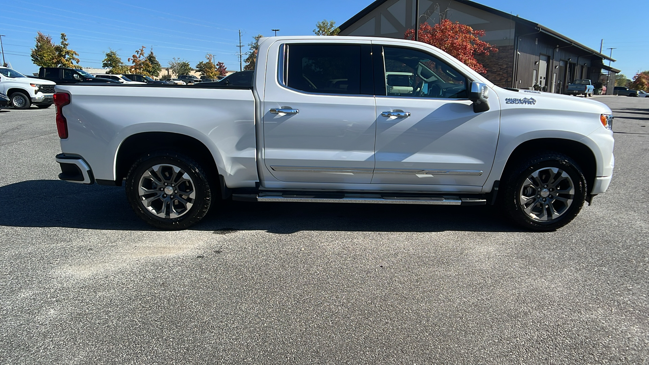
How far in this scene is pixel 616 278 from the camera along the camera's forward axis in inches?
141

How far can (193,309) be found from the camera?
3076 millimetres

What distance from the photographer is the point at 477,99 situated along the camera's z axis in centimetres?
434

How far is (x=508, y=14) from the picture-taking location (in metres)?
29.3

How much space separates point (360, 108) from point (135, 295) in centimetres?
268

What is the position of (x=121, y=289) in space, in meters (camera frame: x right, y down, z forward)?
(-1.61, 0.84, 3.35)

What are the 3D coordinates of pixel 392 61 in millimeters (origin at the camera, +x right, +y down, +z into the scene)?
(735, -1302, 4566)

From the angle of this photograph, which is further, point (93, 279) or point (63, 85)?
point (63, 85)

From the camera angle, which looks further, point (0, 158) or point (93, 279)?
point (0, 158)

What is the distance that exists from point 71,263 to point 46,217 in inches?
65.5

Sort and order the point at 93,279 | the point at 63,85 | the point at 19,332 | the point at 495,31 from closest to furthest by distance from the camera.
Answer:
the point at 19,332 → the point at 93,279 → the point at 63,85 → the point at 495,31

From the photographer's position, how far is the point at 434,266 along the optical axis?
12.5ft

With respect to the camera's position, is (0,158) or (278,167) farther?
(0,158)

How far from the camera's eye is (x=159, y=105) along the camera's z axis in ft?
14.3

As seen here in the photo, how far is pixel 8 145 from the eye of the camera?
9641 millimetres

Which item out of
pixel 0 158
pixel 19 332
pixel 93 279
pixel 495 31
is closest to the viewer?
pixel 19 332

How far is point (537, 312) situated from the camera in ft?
10.1

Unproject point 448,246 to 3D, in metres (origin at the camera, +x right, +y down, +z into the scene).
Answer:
(1.24, 0.64, 4.28)

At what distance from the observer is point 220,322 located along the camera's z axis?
114 inches

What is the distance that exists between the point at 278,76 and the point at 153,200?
1.89 meters

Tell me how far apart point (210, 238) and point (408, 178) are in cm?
219

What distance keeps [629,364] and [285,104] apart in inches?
136

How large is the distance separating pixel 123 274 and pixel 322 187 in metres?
2.12
